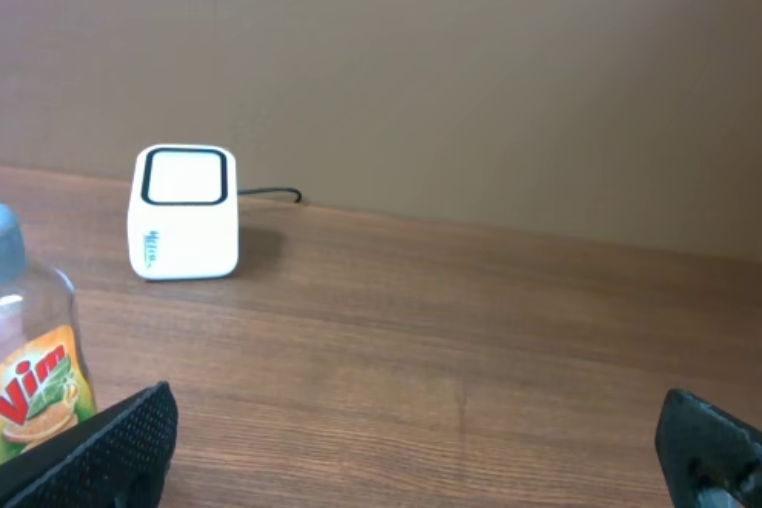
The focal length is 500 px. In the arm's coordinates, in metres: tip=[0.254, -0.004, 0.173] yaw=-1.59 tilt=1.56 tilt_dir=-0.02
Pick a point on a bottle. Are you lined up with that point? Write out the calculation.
Bottle: at (10, 376)
Where the gripper would land if lowered vertically: below the picture
Error right in the picture: about -0.152 m
Error up in the picture: about 0.082 m
Picture right, in the arm's axes = (cos(yaw), sin(yaw)) = (cos(-1.59), sin(-1.59)) = (-0.019, -1.000)
Picture up, in the arm's axes = (-sin(yaw), cos(yaw)) = (1.000, -0.019)
Move = error right * picture right + error up * picture up = -0.152 * (-0.019, -1.000) + 0.082 * (1.000, -0.019) = (0.085, 0.150) m
Target = tip + move = (0.254, -0.004) + (0.085, 0.150) = (0.339, 0.146) m
Distance to move = sqrt(0.085^2 + 0.150^2) = 0.172 m
Lined up (within 0.02 m)? 0.172 >= 0.02, so no
